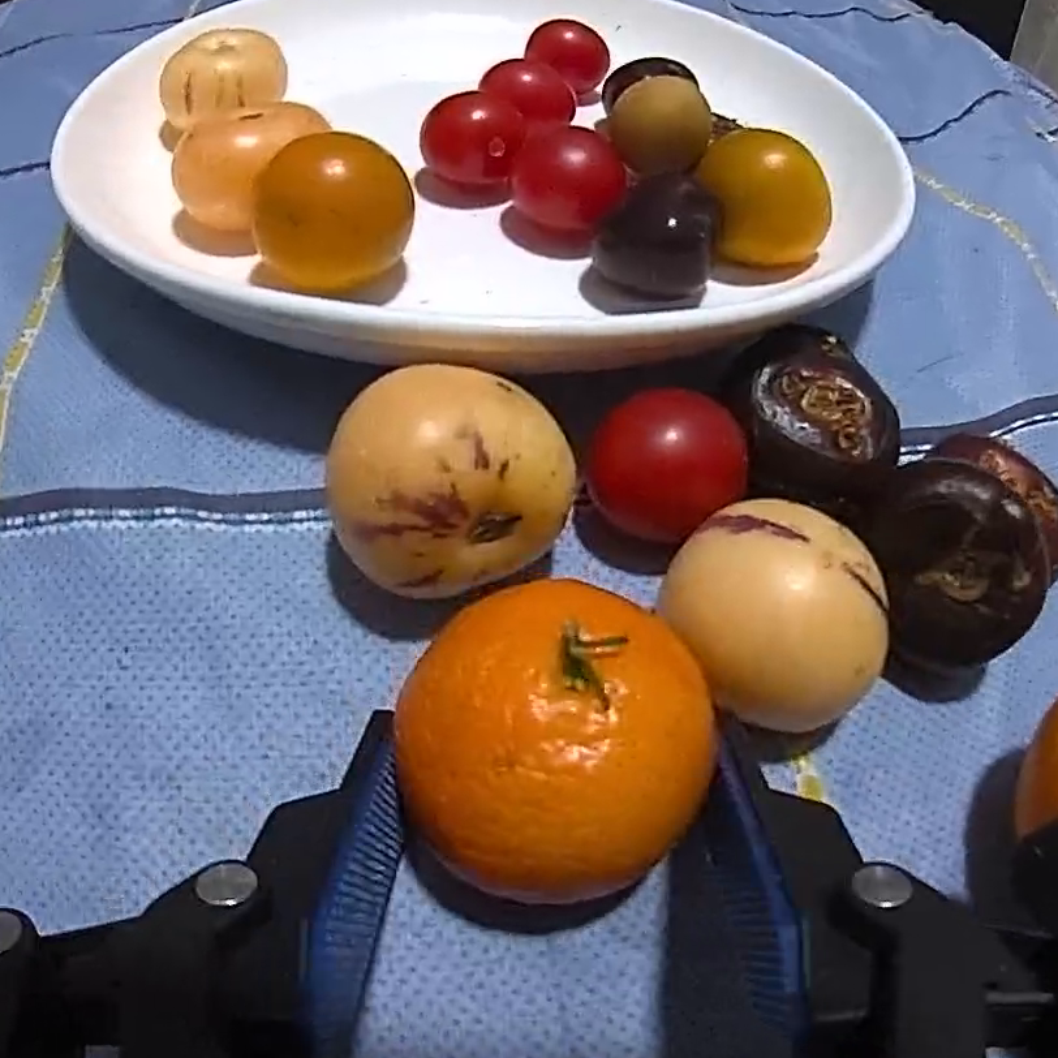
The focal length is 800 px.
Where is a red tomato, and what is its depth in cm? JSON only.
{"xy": [667, 464], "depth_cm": 14.1}
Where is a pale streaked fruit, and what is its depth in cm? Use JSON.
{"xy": [774, 611], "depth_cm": 11.6}
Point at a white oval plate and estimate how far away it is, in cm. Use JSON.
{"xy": [355, 31], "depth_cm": 26.6}
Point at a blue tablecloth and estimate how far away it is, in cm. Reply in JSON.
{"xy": [42, 722], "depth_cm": 12.1}
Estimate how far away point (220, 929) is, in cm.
7.0
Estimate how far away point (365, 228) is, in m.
0.161
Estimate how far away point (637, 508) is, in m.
0.143
